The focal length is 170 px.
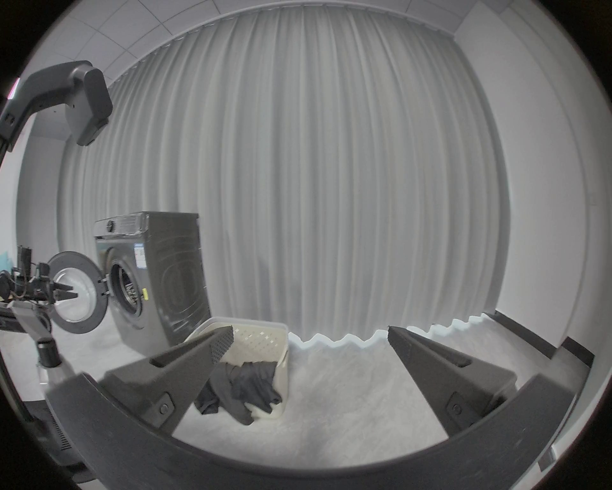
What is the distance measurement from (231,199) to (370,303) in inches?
39.44

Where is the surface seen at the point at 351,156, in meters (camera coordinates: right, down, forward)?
(0.238, -0.471, 0.804)

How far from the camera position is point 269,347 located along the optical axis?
67.4cm

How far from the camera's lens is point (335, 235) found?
87.7 cm

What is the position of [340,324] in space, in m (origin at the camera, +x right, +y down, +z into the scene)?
(0.211, 0.494, 0.953)

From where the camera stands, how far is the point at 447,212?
2.603 feet

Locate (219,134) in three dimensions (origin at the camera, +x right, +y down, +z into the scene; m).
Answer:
(-0.557, -0.701, 0.859)

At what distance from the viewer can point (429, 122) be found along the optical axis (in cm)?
72.2

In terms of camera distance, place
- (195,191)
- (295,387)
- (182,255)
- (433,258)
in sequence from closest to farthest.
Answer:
(295,387) → (182,255) → (433,258) → (195,191)

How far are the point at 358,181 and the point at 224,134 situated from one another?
85.6cm

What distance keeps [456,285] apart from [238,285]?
1.445m

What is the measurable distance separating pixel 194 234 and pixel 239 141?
1.997ft

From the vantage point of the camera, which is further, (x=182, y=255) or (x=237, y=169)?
(x=237, y=169)

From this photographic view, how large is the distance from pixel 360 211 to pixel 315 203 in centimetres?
24.6

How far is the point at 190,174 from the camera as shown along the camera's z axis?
36.39 inches

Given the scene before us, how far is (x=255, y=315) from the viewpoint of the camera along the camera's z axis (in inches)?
41.32

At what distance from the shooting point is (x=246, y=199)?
92.1 cm

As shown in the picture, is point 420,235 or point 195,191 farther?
point 195,191

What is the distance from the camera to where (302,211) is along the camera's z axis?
2.802ft

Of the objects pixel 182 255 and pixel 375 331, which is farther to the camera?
pixel 375 331

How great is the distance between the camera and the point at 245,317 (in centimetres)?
100.8

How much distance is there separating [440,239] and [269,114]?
48.92 inches

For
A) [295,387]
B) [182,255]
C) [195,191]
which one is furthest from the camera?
[195,191]
